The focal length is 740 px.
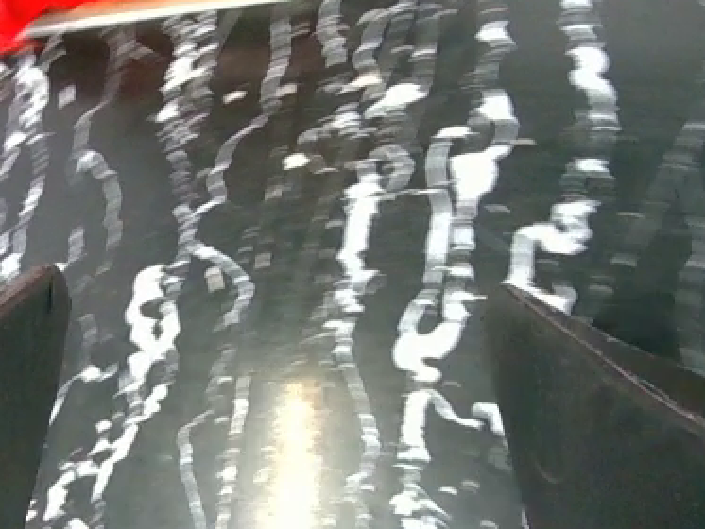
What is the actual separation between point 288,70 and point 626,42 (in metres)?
0.146

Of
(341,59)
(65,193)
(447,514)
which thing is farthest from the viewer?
(65,193)

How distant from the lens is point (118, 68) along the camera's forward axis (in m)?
0.374

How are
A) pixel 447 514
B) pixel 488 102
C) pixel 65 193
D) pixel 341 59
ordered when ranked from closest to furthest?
pixel 447 514 → pixel 488 102 → pixel 341 59 → pixel 65 193

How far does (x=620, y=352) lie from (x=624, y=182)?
0.199m

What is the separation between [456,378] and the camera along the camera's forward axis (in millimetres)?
298

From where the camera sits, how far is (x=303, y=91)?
33.9 centimetres

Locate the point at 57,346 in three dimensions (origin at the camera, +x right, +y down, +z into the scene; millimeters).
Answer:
(-59, 17, 146)

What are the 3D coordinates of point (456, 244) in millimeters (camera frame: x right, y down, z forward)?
(42, -8, 307)

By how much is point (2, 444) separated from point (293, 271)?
21.5 cm

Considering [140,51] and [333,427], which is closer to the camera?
[333,427]

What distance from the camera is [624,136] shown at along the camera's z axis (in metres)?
0.295

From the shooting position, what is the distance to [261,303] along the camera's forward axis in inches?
12.88

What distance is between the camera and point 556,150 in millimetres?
302

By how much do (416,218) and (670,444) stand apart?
23.2 cm

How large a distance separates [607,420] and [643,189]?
0.211 metres

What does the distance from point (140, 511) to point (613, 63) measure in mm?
275

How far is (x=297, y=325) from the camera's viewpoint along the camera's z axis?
321mm

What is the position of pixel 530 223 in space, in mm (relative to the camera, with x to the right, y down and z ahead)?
(69, -16, 300)

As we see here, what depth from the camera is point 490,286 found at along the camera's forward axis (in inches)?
11.81

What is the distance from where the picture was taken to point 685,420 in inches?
3.36

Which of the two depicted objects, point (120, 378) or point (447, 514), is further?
point (120, 378)
